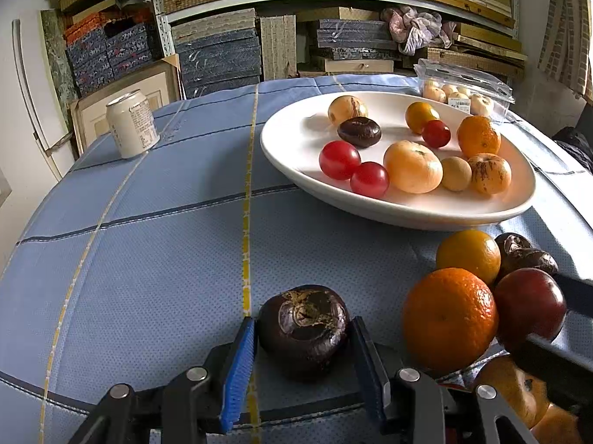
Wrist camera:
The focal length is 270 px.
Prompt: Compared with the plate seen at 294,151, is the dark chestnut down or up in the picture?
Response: down

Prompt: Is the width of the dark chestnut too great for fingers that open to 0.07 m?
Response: no

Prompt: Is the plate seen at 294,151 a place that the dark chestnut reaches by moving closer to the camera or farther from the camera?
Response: farther

